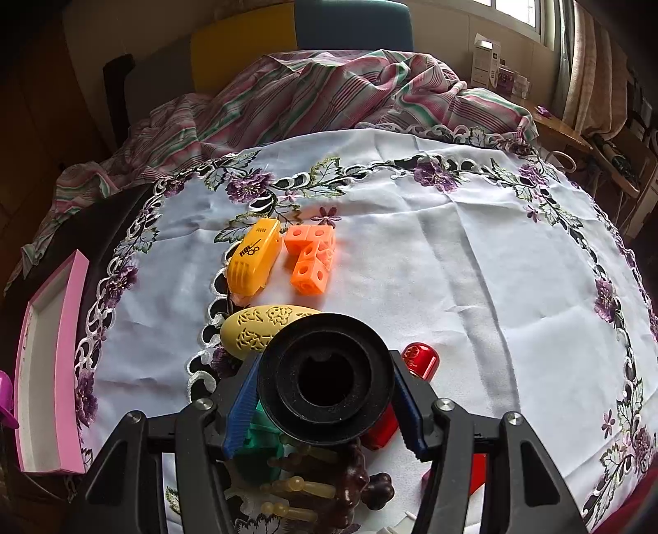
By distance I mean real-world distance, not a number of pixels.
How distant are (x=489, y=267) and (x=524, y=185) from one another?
208 mm

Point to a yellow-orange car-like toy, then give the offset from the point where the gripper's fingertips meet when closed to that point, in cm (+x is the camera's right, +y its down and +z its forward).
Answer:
(253, 257), offset (-5.5, -6.0, 6.2)

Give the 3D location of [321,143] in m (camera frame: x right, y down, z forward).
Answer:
(-0.003, -0.207, 0.321)

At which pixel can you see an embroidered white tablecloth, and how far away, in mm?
(452, 263), 203 mm

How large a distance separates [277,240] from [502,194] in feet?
0.94

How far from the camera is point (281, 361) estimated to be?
4.10 inches

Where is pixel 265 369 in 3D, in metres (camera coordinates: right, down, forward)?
(-0.025, 0.036, 0.103)

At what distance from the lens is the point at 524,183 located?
0.27 metres

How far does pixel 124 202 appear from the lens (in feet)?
1.16

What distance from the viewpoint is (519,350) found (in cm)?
15.1

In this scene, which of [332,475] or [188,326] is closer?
[332,475]

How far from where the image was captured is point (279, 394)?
3.63 inches

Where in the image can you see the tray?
(45, 370)

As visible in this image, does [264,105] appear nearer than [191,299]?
No

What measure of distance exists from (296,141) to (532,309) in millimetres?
367

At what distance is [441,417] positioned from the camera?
6.6 centimetres

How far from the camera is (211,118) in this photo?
497mm

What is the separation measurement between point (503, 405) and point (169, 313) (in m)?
0.28

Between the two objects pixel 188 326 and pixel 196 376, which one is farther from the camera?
pixel 188 326

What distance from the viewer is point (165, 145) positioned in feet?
1.53

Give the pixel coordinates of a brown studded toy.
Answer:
[329,485]
